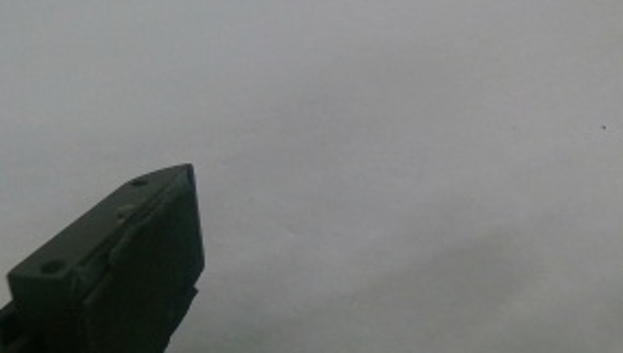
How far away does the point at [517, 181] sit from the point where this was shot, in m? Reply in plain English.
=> The estimated depth of the point at [517, 181] from the camera is 0.133 m.
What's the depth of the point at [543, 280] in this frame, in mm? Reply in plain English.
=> The point at [543, 280] lies at roughly 120 mm from the camera.
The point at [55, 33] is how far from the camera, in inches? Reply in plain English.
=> From the viewpoint of this photo, the point at [55, 33] is 6.7 in away.
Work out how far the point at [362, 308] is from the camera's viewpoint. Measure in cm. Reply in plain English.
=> In camera coordinates, the point at [362, 308] has a depth of 12.0 cm.
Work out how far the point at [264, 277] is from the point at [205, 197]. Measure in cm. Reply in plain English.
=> The real-world distance between the point at [264, 277] and the point at [205, 197] is approximately 3.0 cm.
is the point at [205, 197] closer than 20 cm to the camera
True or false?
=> true
